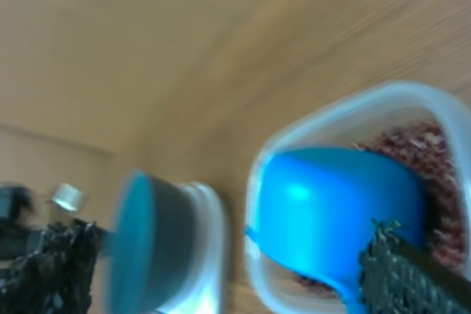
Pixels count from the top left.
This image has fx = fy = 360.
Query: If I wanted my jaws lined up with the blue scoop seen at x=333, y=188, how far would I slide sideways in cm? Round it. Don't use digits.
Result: right: five centimetres
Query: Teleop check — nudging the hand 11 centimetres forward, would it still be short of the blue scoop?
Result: no
